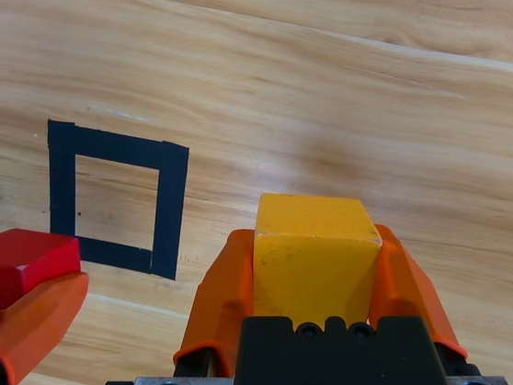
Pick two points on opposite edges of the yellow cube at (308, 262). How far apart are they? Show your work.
Physical span ≈ 4.1 cm
Endpoints: (254, 259), (373, 266)
Span in pixels = √((373 - 254)² + (266 - 259)²) = 119 px
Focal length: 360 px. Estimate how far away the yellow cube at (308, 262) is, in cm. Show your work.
Depth = focal length × physical span / span in pixels = 360 × 4.1 / 119 = 12.4 cm
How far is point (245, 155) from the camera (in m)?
0.24
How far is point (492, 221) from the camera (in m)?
0.24
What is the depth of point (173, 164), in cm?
25.0
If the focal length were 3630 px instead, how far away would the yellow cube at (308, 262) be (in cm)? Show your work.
Depth = focal length × physical span / span in pixels = 3630 × 4.1 / 119 = 125.1 cm
